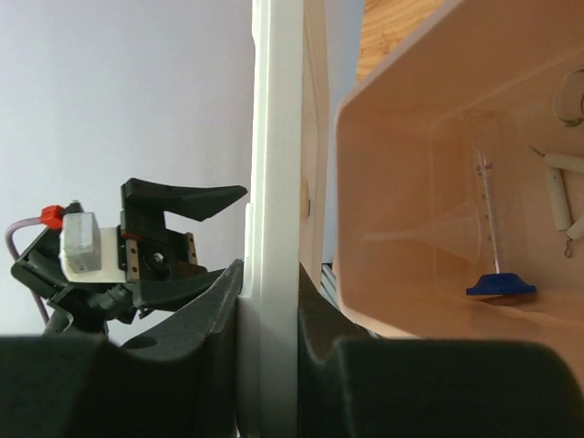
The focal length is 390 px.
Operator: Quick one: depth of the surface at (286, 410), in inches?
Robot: 3.7 in
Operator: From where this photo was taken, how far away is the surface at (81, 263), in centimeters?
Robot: 33.3 cm
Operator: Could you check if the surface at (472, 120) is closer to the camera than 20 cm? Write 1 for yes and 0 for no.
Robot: 0
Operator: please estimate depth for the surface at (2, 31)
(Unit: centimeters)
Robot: 61.1 cm
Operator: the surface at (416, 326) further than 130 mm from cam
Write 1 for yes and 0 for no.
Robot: 1
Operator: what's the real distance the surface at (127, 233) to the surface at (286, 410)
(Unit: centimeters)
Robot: 32.3 cm
